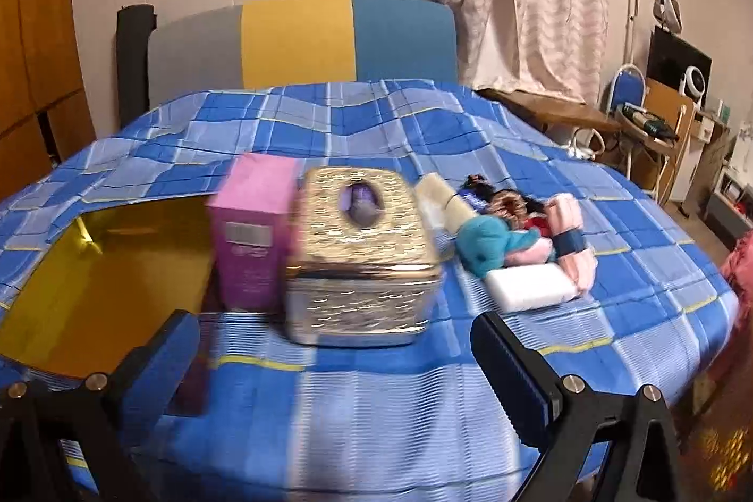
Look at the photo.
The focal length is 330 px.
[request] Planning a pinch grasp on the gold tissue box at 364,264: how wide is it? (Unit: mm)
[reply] 116mm
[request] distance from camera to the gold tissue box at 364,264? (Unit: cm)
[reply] 23.4cm
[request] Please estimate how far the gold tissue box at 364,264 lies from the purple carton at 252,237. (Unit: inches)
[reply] 3.6in
